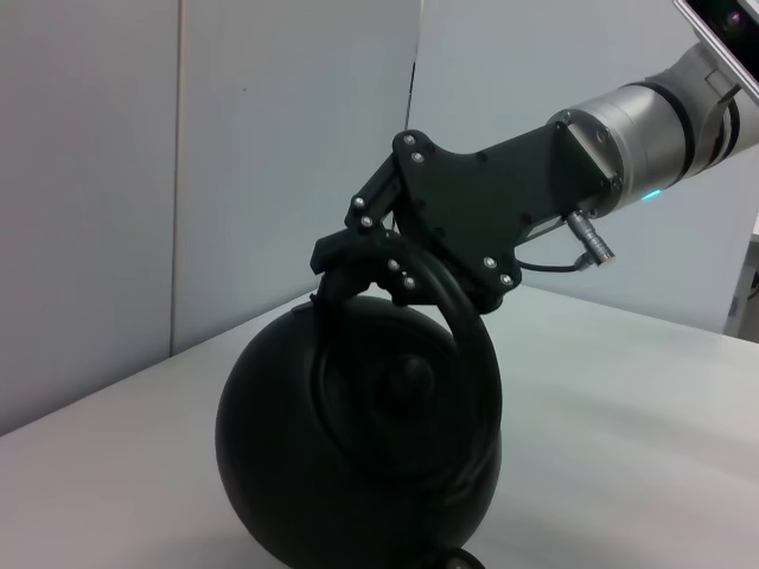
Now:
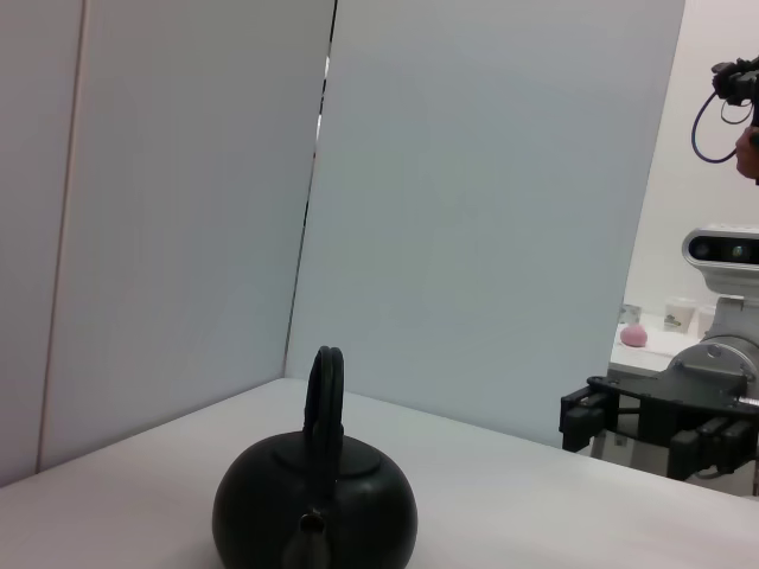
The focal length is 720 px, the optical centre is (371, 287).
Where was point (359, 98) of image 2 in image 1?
out of view
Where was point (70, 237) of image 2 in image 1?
[186, 117]
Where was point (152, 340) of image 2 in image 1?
[268, 222]
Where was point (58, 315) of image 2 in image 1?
[180, 200]
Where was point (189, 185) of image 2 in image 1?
[297, 54]
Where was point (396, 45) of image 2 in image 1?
out of view
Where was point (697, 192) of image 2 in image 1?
out of view
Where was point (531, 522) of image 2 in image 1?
[669, 406]
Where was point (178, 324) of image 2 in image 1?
[291, 205]
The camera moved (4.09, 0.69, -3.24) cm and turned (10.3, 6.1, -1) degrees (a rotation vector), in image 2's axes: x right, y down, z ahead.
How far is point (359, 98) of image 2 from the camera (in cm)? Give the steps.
Match in image 1: out of view, so can't triangulate
Estimated depth ≈ 89.6 cm
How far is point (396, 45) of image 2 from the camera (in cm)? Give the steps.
Match in image 1: out of view, so can't triangulate
Estimated depth ≈ 87.5 cm
